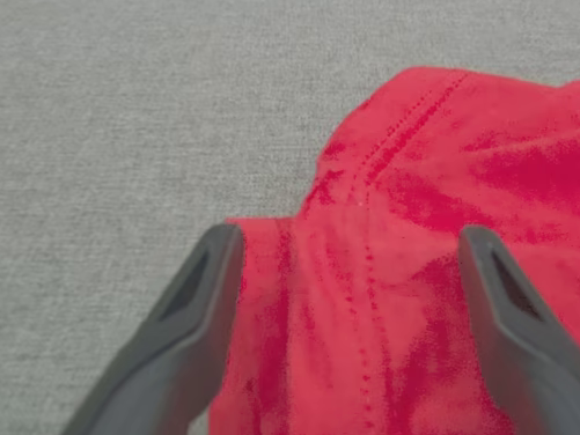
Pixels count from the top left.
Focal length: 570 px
true distance the spot at x=130, y=86 to the spot at x=162, y=46: 3.4cm
true distance the spot at x=278, y=222 to the spot at x=558, y=388: 9.1cm
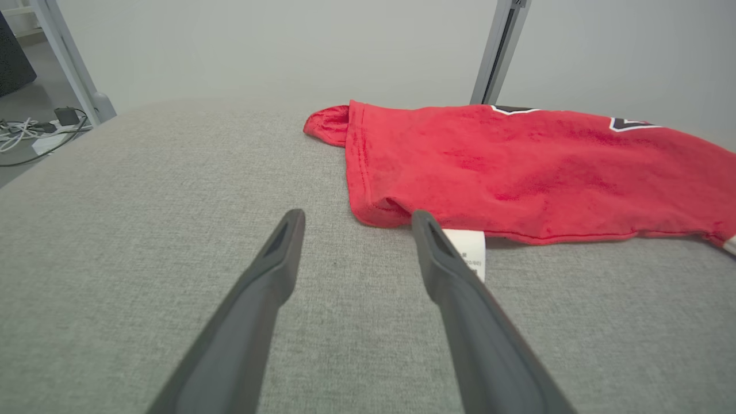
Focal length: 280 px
true distance the spot at x=345, y=158 to the spot at x=541, y=71: 62.9cm
true distance the spot at x=514, y=77 to the spot at x=610, y=143: 52.8cm
